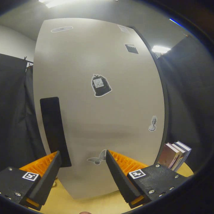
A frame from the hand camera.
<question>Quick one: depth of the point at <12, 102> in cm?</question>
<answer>approximately 64.3 centimetres</answer>
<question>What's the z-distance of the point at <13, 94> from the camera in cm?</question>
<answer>approximately 65.5 centimetres</answer>
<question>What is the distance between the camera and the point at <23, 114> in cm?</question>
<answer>approximately 75.4 centimetres</answer>
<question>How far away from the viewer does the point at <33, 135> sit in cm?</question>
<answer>approximately 74.4 centimetres</answer>
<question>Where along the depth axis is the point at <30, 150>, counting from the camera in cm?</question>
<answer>approximately 70.2 centimetres</answer>
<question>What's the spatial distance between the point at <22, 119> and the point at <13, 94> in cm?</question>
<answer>approximately 32.7 centimetres</answer>
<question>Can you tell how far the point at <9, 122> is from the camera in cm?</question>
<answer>approximately 56.4 centimetres</answer>
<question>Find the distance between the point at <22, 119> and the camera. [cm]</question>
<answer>approximately 72.7 centimetres</answer>
